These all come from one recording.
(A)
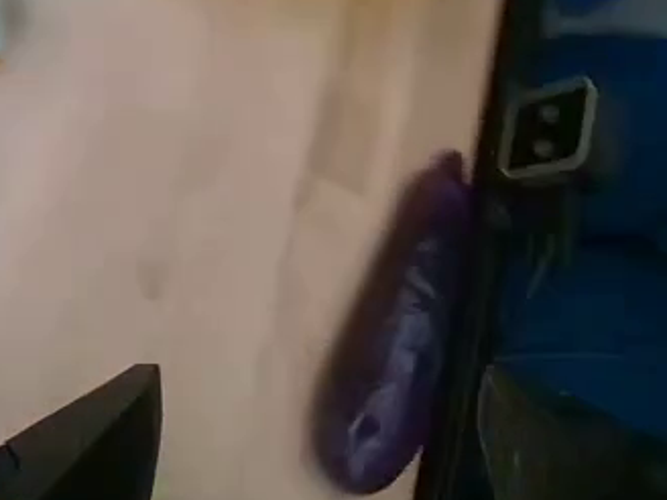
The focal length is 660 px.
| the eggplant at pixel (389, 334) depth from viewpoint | 29 centimeters |
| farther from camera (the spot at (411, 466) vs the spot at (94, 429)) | the spot at (411, 466) |
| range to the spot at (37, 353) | 22 centimeters |
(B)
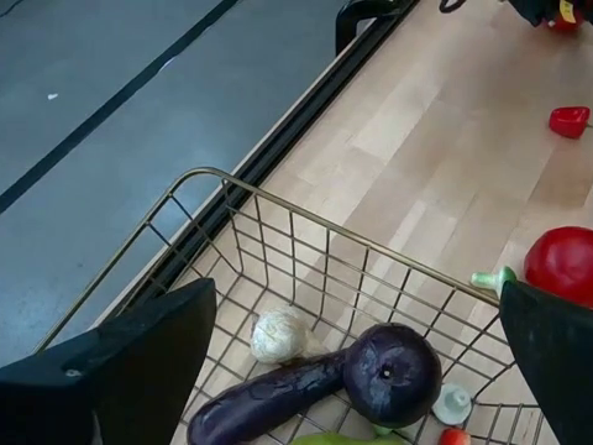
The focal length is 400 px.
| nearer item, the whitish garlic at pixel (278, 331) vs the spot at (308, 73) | the whitish garlic at pixel (278, 331) |
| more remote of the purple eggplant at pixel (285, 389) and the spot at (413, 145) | the spot at (413, 145) |
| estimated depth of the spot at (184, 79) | 173 centimeters |
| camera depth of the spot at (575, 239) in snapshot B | 30 centimeters |
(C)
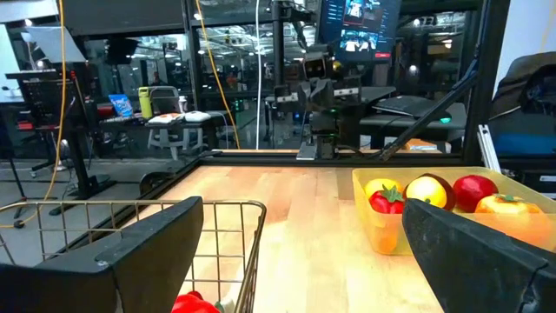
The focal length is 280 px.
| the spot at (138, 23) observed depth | 309 centimeters |
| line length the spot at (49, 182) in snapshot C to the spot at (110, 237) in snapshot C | 365 centimeters |
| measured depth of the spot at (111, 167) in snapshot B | 157 centimeters |
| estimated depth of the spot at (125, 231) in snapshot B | 143 centimeters |
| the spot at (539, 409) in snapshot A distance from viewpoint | 9 centimeters |
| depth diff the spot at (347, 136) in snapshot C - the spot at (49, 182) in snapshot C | -177 centimeters |
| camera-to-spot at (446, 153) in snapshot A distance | 33 centimeters |
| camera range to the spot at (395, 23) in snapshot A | 32 centimeters |
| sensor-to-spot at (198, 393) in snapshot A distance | 25 centimeters |
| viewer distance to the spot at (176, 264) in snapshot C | 8 centimeters |
